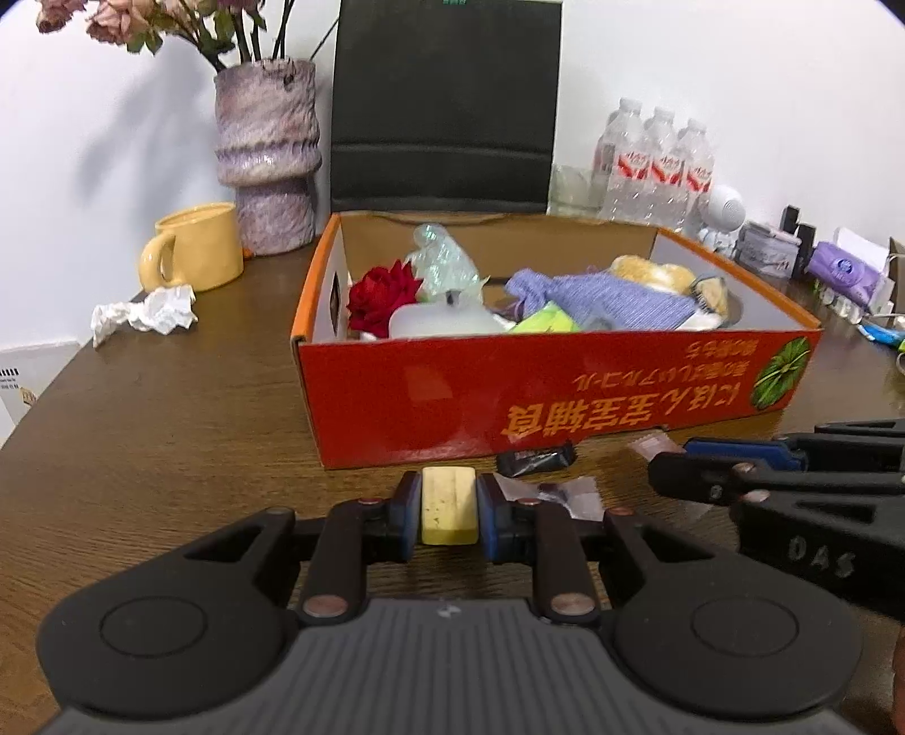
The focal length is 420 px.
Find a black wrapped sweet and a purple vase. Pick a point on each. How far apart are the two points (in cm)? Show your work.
Black wrapped sweet: at (535, 457), depth ~ 20.0 cm
Purple vase: at (266, 159), depth ~ 39.4 cm
Gap in the image plane ~ 37.5 cm
Depth gap = 39.4 - 20.0 = 19.4 cm
Total distance = sqrt(gap in the image plane**2 + depth gap**2) = sqrt(37.5**2 + 19.4**2) = 42.2 cm
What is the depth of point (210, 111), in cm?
44.2
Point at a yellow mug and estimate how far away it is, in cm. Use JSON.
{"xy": [195, 246], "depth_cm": 35.4}
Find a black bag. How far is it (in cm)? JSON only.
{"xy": [447, 102], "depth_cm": 39.8}
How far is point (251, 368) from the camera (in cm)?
26.9
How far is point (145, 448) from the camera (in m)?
0.197
